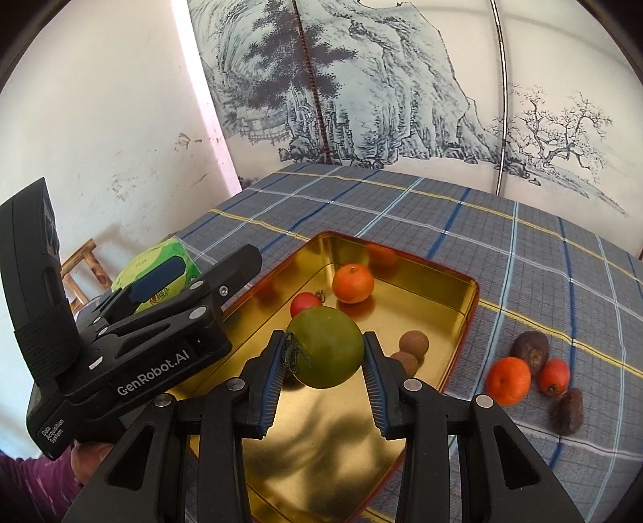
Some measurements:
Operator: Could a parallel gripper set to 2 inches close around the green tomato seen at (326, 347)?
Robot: Yes.
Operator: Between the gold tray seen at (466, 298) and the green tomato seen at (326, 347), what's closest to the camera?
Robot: The green tomato.
